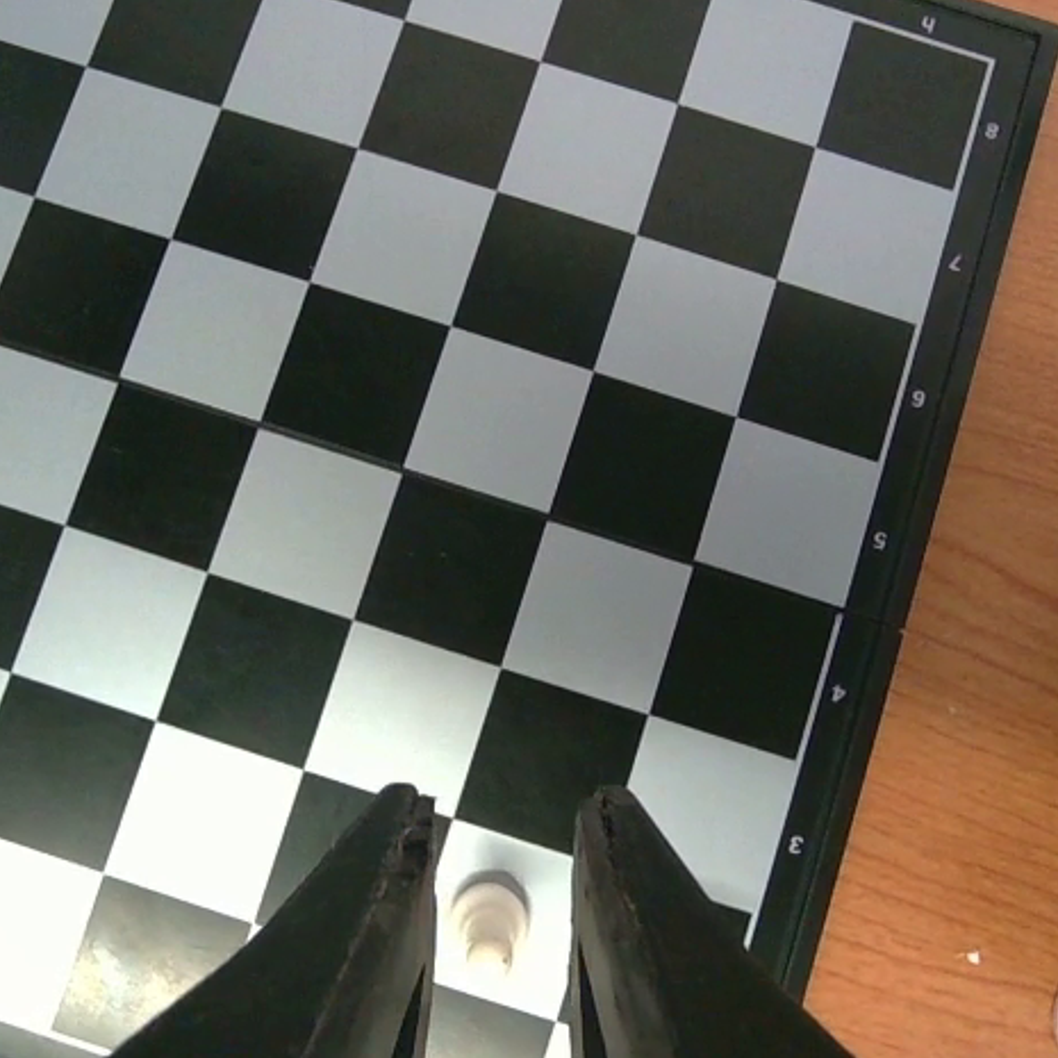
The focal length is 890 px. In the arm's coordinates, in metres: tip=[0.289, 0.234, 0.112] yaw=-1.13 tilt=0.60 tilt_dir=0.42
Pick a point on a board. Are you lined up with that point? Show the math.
Board: pixel (324, 390)
Where the gripper would land if lowered vertically: (512, 732)
Gap right in the picture: about -0.040 m
Gap up in the picture: about 0.071 m
Picture right, in the arm's axes = (cos(yaw), sin(yaw)) = (cos(-1.13), sin(-1.13)) = (0.427, -0.904)
Picture up, in the arm's axes = (-sin(yaw), cos(yaw)) = (0.904, 0.427)
Move = gap right * picture right + gap up * picture up = -0.040 * (0.427, -0.904) + 0.071 * (0.904, 0.427) = (0.047, 0.066) m
Target = tip + move = (0.289, 0.234) + (0.047, 0.066) = (0.336, 0.300) m
Length of the move = sqrt(0.047^2 + 0.066^2) = 0.081 m
Lined up (within 0.02 m)? 0.081 >= 0.02, so no
